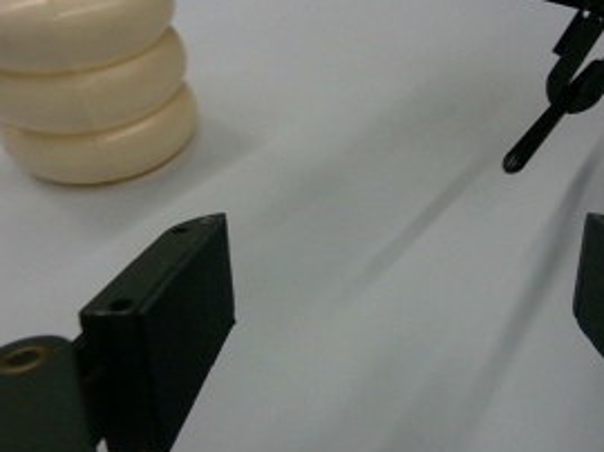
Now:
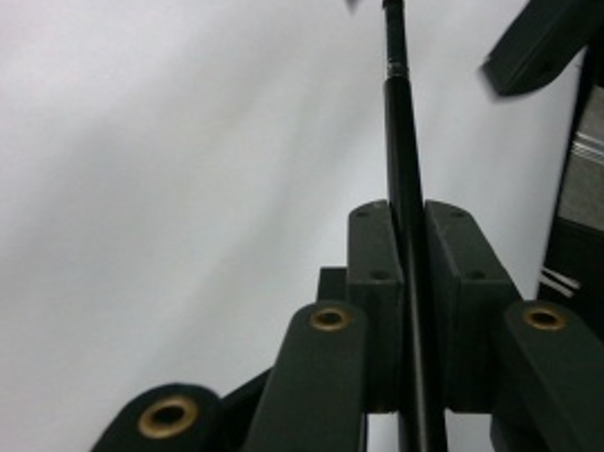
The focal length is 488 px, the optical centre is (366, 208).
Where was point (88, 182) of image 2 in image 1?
[331, 218]
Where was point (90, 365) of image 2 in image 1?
[333, 343]
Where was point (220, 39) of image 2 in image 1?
[425, 128]
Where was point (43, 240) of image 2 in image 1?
[301, 253]
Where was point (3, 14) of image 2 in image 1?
[276, 105]
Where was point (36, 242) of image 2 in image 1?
[297, 254]
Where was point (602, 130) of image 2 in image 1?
out of view
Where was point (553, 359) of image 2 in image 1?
on the gripper
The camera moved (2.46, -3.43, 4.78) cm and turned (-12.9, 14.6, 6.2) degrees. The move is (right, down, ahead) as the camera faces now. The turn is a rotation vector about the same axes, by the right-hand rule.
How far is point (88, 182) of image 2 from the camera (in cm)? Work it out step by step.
Match in image 1: (331, 218)
Lens distortion: small
Corrected for the turn = (331, 218) rotated by (12.9, -14.6, -6.2) degrees = (194, 115)
Disparity in x = 194 - 88 = 106 px
Pixels from centre = 194 - 366 = -172 px
Depth = (focal length * move right - pixels from centre * move ahead) / disparity = (488 * 2.46 - (-172) * 4.78) / 106 = (1200.48 - (-822.16)) / 106 = 2022.64 / 106 = 19.1 cm
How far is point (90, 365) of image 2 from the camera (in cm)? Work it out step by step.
Match in image 1: (333, 343)
Lens distortion: small
Corrected for the turn = (333, 343) rotated by (12.9, -14.6, -6.2) degrees = (216, 243)
Disparity in x = 216 - 90 = 126 px
Pixels from centre = 216 - 366 = -150 px
Depth = (focal length * move right - pixels from centre * move ahead) / disparity = (488 * 2.46 - (-150) * 4.78) / 126 = (1200.48 - (-717)) / 126 = 1917.48 / 126 = 15.2 cm
